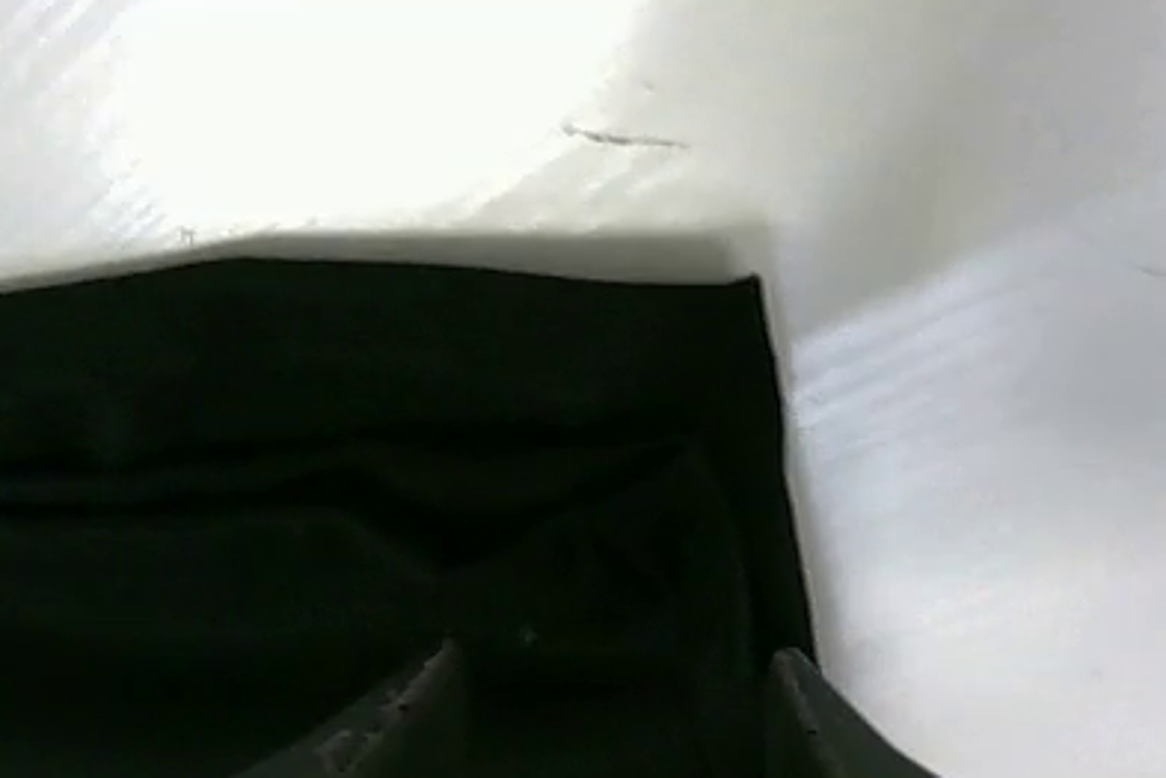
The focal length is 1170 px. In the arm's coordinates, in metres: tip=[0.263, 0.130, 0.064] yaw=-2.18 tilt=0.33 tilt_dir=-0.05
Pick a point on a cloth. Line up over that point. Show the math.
Cloth: pixel (218, 476)
Spot straight below the gripper: (674, 488)
Gap right in the picture ≈ -0.078 m
Gap up in the picture ≈ -0.006 m
Picture right, in the arm's axes = (cos(yaw), sin(yaw)) = (cos(-2.18), sin(-2.18)) = (-0.572, -0.820)
Picture up, in the arm's axes = (-sin(yaw), cos(yaw)) = (0.820, -0.572)
Move = gap right × picture right + gap up × picture up = -0.078 × (-0.572, -0.820) + (-0.006) × (0.820, -0.572) = (0.040, 0.067) m
New position = tip + move = (0.263, 0.130) + (0.040, 0.067) = (0.303, 0.197) m
Distance to move = √(0.040² + 0.067²) = 0.078 m
Already lined up (within 0.02 m)? 0.078 ≥ 0.02, so no
